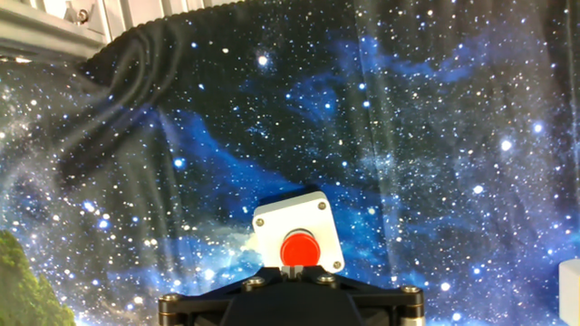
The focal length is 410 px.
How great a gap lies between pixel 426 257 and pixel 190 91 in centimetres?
30.5

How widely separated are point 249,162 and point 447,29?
0.240 m

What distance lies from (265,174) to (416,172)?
6.29 inches

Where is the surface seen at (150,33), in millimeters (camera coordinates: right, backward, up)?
(-132, -382, 125)

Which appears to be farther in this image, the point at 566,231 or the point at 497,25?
the point at 566,231

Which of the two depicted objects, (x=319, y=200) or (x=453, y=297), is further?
(x=453, y=297)

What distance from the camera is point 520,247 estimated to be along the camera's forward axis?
450mm

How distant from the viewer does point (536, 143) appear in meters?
0.433

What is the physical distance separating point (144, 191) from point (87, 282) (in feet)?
0.389

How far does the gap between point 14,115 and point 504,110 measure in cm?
49.6

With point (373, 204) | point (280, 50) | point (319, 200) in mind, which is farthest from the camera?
point (373, 204)

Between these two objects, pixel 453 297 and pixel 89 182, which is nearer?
pixel 89 182

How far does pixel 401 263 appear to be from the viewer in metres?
0.448

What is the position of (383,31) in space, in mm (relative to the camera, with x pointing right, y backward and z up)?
(90, -410, 137)

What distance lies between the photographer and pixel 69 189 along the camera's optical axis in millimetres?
421

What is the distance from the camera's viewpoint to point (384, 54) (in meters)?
0.413

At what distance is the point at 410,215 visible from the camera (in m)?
0.440

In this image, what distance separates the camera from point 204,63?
40.8cm

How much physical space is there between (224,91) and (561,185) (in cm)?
37.1

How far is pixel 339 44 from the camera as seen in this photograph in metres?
0.410

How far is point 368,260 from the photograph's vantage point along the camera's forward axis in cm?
44.6

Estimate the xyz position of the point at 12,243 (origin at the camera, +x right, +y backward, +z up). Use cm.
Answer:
(-29.4, -42.8, -7.8)

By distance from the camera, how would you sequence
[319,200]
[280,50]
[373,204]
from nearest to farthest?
[319,200] < [280,50] < [373,204]
